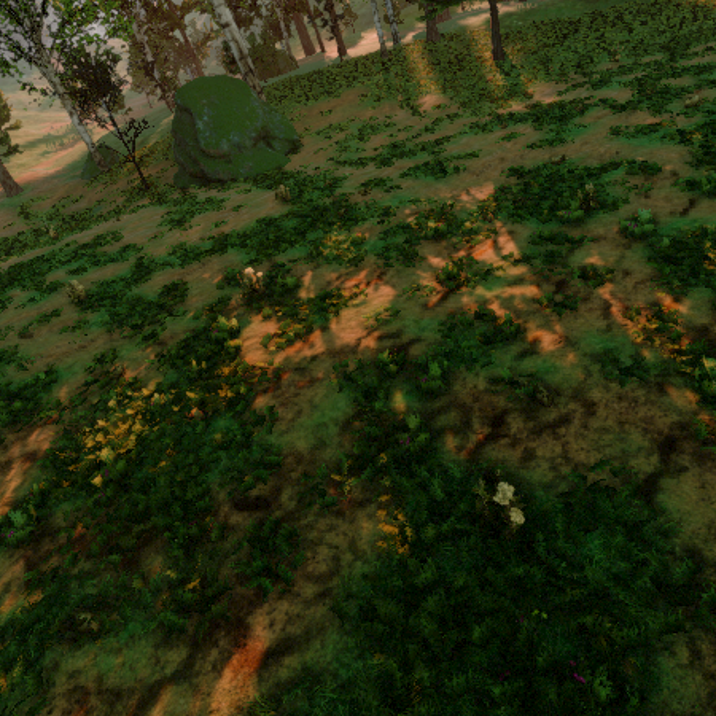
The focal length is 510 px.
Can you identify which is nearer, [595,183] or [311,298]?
[311,298]

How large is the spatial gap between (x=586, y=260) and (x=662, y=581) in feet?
24.3

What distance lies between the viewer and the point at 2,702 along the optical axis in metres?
6.12

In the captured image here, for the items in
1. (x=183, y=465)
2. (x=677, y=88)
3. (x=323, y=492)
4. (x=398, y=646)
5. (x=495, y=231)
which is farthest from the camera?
(x=677, y=88)

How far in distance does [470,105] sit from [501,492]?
24936 millimetres

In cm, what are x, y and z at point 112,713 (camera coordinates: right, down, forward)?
(-260, 370, 575)

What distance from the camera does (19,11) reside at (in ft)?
88.6

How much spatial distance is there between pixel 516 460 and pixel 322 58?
167 ft

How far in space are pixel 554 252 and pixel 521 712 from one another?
936 cm

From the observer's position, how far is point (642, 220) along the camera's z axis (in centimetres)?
1129

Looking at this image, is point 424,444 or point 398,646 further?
point 424,444

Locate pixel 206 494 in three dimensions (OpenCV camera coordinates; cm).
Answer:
(-230, 201, 792)

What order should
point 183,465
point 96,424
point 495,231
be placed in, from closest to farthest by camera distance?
point 183,465 → point 96,424 → point 495,231

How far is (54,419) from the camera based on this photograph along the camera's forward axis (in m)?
10.6

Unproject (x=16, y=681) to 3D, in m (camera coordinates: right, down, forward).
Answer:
(-3.93, 3.67, 6.21)

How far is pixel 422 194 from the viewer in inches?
677

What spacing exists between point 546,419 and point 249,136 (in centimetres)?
2409

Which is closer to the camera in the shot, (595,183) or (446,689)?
(446,689)

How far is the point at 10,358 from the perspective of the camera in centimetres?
1346

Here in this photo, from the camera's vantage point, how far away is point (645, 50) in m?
25.1

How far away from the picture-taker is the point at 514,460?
707 centimetres

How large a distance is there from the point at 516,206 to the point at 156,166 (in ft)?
81.6

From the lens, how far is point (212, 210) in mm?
20725
